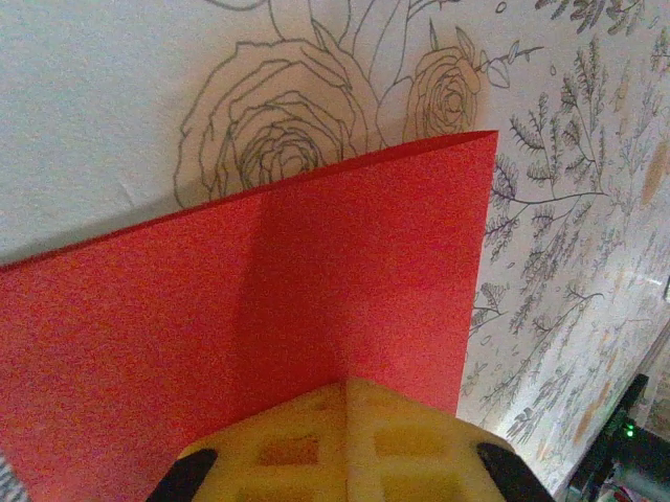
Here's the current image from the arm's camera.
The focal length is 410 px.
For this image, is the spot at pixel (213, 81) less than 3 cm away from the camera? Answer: no
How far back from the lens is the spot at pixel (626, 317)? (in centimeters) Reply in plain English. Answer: The distance from the camera to the spot at pixel (626, 317) is 31.5 cm.
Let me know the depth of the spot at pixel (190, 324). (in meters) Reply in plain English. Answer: Looking through the camera, the spot at pixel (190, 324) is about 0.061 m away.
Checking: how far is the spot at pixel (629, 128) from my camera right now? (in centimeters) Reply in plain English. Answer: The z-distance from the camera to the spot at pixel (629, 128) is 18.2 cm.
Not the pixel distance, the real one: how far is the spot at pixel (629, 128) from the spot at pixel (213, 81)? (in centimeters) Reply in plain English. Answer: The spot at pixel (213, 81) lies at a distance from the spot at pixel (629, 128) of about 19.9 cm.
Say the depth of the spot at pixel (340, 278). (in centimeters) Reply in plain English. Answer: Seen from the camera, the spot at pixel (340, 278) lies at a depth of 7.7 cm.
